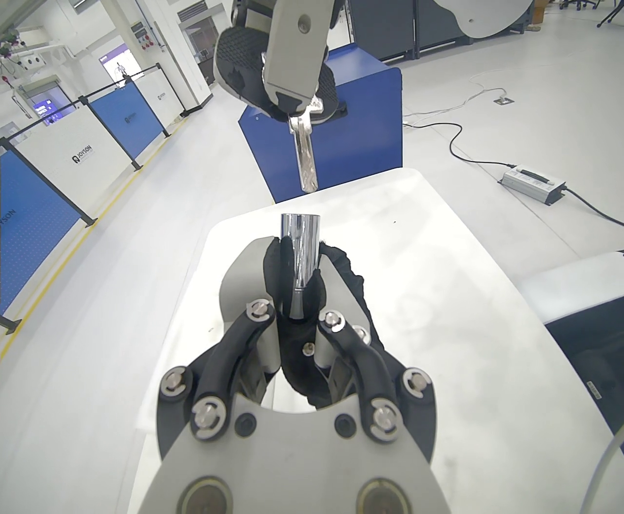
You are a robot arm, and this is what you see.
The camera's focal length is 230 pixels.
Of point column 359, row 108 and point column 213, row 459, point column 213, row 459 is higher.
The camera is 13.9 inches above the tabletop.
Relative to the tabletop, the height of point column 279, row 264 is 10.8 inches.
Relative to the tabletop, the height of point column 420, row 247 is 0.0 inches.
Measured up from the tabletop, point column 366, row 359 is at 10.7 inches.
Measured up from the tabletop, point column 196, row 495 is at 11.6 inches.
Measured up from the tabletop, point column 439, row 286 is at 0.0 inches.
